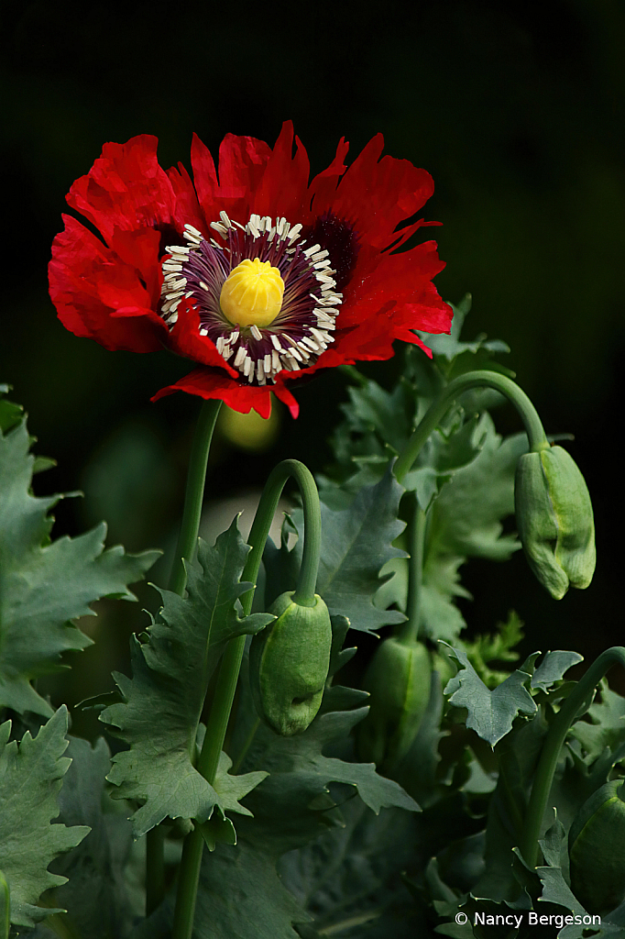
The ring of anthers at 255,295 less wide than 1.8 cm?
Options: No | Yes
No

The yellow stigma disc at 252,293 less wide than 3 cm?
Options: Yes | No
Yes

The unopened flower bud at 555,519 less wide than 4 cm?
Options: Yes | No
Yes

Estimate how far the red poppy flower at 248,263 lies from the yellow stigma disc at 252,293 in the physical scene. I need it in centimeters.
0.7 cm

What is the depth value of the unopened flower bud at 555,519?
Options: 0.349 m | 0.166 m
0.349 m

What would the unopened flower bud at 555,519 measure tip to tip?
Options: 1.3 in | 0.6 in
1.3 in

